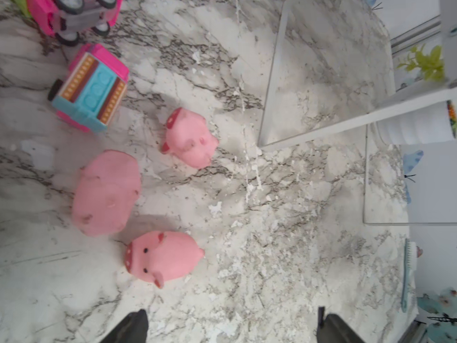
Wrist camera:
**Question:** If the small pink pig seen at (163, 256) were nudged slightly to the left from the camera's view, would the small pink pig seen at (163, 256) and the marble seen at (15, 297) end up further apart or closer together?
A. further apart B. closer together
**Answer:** B

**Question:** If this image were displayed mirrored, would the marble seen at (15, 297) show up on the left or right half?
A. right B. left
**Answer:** A

